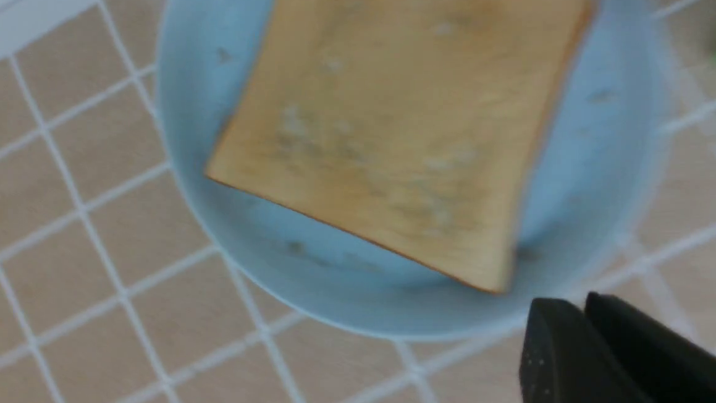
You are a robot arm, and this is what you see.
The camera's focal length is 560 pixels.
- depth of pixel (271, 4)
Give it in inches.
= 9.0
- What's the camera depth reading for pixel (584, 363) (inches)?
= 3.6
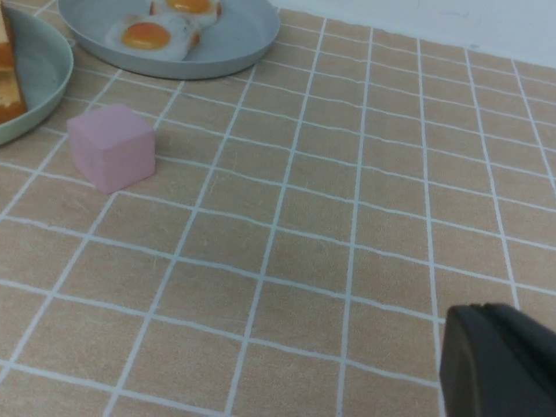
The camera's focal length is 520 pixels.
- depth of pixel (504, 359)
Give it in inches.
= 3.5
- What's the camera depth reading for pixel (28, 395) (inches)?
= 8.5
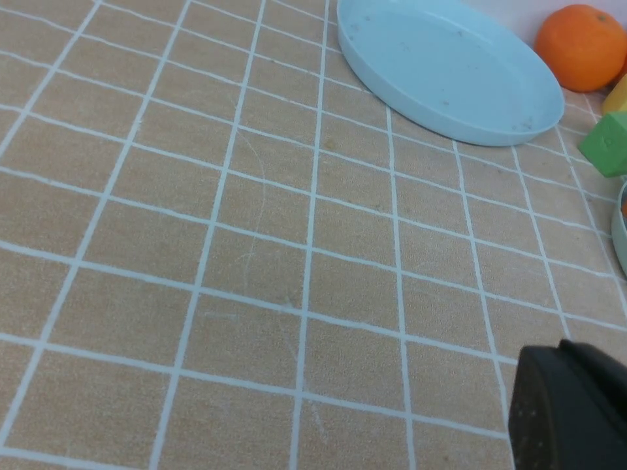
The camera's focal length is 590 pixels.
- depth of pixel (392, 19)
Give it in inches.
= 19.2
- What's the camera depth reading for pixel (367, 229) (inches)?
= 12.3
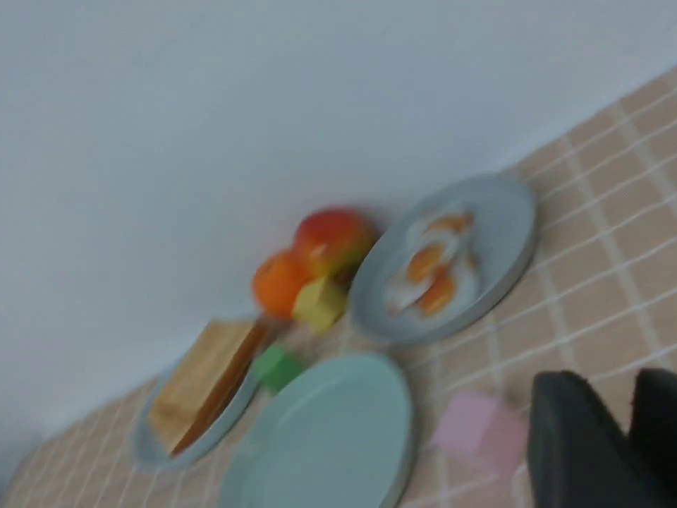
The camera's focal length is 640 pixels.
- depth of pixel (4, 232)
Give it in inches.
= 27.9
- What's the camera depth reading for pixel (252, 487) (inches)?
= 19.6
